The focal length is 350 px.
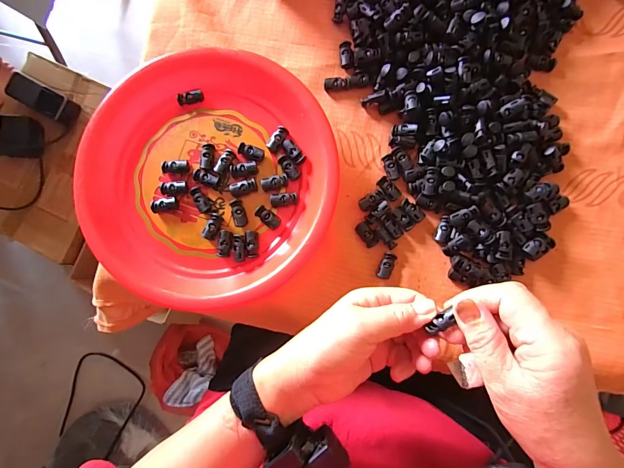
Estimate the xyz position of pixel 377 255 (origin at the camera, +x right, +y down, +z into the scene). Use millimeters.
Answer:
(66, 22, 365)

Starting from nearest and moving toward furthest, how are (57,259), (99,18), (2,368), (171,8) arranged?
1. (171,8)
2. (57,259)
3. (2,368)
4. (99,18)

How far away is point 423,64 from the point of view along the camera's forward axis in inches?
14.35

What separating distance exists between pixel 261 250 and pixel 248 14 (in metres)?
0.274

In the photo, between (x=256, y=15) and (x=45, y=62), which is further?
(x=45, y=62)

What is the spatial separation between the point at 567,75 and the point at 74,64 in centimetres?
134.3

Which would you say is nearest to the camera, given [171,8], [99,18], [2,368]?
[171,8]

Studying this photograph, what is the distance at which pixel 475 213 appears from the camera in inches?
13.74

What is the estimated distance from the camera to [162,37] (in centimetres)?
40.9

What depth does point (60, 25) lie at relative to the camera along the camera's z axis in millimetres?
1061

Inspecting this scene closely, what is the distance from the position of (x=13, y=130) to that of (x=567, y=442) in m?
0.967

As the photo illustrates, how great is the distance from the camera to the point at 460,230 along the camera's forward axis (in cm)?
35.9

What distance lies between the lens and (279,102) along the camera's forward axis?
1.200ft

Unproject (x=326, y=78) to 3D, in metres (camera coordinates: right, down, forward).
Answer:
(0.014, -0.168, 0.389)

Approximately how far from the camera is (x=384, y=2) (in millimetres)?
375

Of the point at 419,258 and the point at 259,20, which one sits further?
the point at 259,20

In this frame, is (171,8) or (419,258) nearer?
(419,258)

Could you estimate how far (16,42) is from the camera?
1.053 m

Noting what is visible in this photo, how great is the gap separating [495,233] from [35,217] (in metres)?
0.844

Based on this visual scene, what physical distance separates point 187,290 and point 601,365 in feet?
1.331

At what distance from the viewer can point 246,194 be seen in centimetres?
35.6

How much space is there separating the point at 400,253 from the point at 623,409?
0.558 metres

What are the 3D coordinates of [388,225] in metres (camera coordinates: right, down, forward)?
(0.077, -0.008, 0.362)
